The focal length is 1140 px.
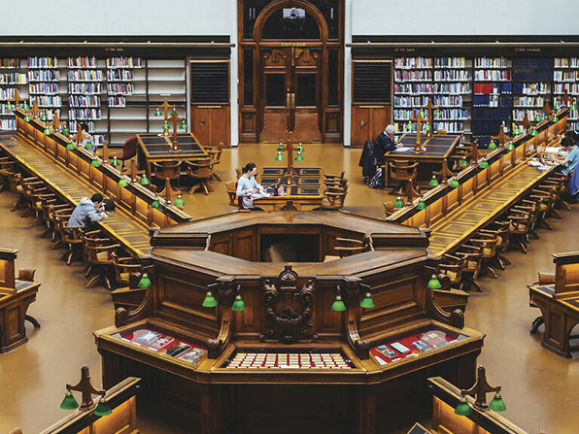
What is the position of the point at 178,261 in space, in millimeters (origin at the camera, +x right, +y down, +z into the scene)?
(-1079, 433, 11041)

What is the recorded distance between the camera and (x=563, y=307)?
1222cm

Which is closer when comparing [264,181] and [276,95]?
[264,181]

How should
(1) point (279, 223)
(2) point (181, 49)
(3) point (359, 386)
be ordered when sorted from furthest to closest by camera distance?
(2) point (181, 49)
(1) point (279, 223)
(3) point (359, 386)

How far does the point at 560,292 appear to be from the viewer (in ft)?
40.9

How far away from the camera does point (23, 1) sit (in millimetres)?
21998

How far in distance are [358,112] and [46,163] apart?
6.74m

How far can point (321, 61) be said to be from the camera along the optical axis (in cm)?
2259

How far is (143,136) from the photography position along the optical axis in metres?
19.7

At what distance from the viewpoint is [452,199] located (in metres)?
15.5

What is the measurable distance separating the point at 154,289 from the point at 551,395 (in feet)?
13.4

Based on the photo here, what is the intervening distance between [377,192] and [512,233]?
12.3 ft

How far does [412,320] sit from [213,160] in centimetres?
844

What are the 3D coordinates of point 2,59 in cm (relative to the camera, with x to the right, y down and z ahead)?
(-557, -305, 2212)

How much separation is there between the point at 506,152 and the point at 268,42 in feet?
21.3

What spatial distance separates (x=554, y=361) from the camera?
12174mm

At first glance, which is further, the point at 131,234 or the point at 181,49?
the point at 181,49

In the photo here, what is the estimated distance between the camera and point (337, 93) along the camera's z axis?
2278 cm

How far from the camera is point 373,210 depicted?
17646mm

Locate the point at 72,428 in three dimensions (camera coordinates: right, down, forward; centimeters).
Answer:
(-166, 162, 870)

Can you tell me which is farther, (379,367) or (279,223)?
(279,223)

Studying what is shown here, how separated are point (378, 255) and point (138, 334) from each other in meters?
2.48

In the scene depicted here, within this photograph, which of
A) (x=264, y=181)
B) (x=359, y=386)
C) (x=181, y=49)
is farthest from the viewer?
(x=181, y=49)
